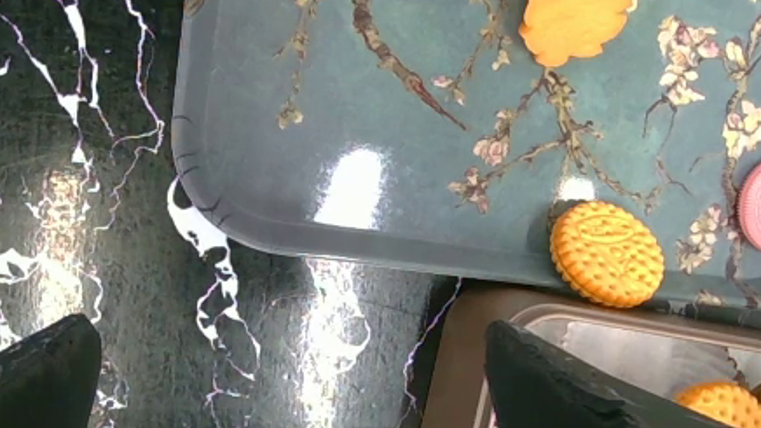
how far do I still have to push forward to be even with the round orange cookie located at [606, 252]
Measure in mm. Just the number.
95

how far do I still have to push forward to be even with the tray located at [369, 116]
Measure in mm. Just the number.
139

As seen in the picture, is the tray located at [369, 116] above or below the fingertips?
Above

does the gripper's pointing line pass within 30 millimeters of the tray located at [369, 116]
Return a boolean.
False

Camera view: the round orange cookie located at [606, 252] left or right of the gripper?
right

